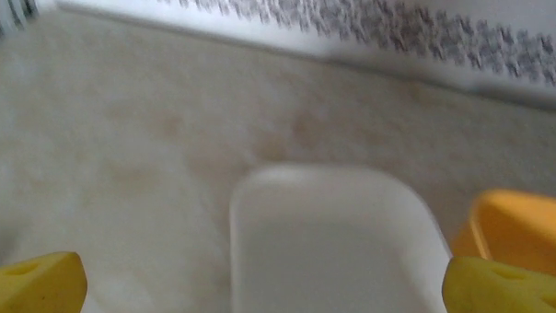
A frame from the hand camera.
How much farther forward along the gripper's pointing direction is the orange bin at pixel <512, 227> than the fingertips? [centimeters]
22.3 cm.
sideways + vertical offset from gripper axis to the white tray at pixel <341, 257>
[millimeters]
Right: 69 mm and down: 159 mm.
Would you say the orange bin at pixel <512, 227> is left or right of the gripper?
Right.
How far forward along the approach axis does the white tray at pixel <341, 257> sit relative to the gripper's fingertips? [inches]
6.8 in.
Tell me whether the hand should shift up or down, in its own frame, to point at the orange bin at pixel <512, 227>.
Down.
